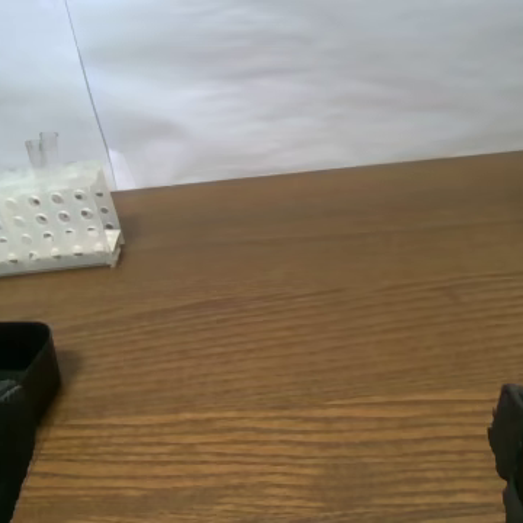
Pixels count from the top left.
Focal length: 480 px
sideways offset of the rack at [16, 220] from fingertips: left: 24 cm
forward TCP travel left to the rack at [16, 220]: 34 cm
